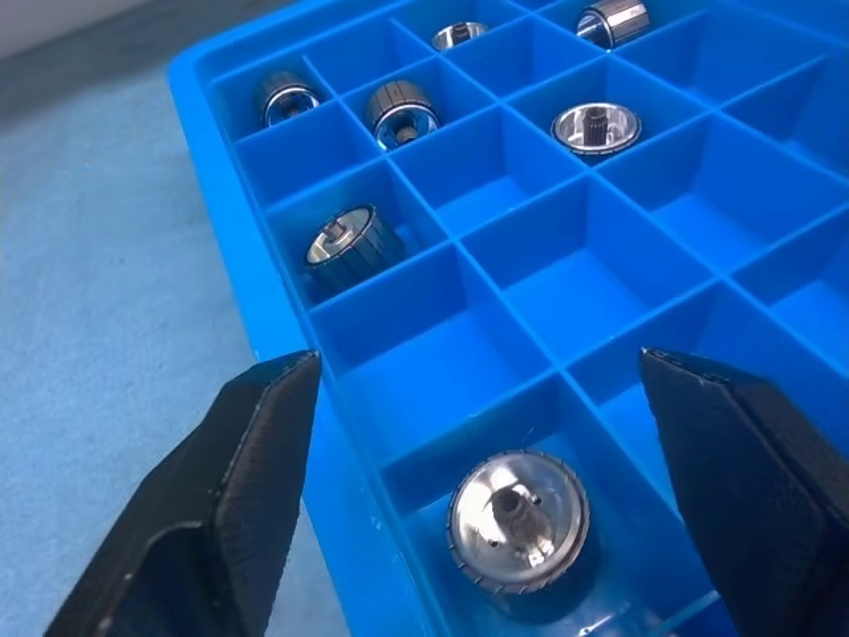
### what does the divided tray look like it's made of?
it looks like it's made of plastic.

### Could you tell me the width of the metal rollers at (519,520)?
about 3.3 centimeters

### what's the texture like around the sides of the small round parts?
their sides have ridges or grooves running along them.

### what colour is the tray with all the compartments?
the tray is bright blue.

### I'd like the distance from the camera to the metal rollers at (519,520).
about 12.1 centimeters

